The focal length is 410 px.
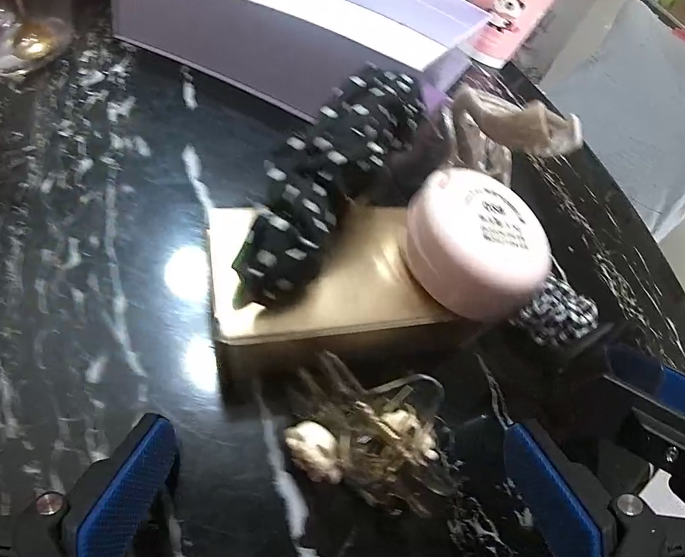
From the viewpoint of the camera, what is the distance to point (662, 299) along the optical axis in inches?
9.73

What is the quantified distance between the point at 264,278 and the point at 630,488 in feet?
0.70

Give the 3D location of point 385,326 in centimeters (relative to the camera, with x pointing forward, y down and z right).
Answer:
(11.8, 1.4, 1.3)

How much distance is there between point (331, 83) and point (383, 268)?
0.12 m

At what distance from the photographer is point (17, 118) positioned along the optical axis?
6.56 inches

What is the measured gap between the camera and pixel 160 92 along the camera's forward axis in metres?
0.20

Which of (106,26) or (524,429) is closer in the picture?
(524,429)

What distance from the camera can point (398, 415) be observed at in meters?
0.11

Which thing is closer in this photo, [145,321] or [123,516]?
[123,516]

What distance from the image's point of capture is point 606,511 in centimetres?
6.1

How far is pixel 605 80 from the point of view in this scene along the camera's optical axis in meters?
0.68

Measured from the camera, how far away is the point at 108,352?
0.12 metres

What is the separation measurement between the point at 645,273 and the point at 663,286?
1.11 inches

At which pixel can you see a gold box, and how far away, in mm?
[330, 290], 117 mm

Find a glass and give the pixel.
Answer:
(22,8)

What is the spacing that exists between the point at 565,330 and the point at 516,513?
3.22 inches

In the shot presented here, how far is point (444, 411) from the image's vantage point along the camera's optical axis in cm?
15.0

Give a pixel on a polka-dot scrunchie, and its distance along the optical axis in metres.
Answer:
(330,184), 0.102 metres

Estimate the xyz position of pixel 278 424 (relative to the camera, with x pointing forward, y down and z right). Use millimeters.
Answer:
(130, 49, -22)

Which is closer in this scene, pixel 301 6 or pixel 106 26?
pixel 106 26

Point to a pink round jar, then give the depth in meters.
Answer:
(476, 245), 0.111 meters
